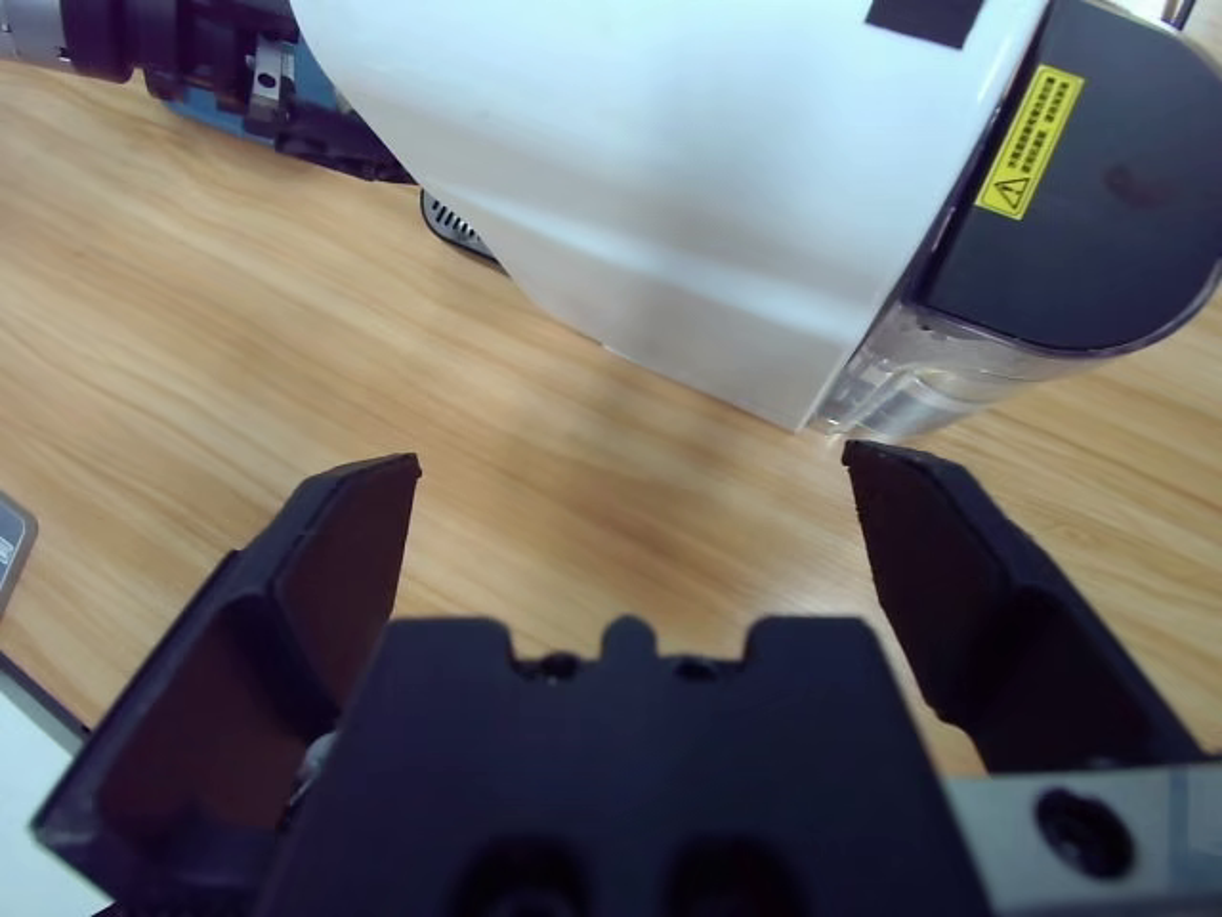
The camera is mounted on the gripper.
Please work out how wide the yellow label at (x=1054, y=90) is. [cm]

About 1.3 cm across.

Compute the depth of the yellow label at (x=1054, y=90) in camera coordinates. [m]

About 0.150 m.

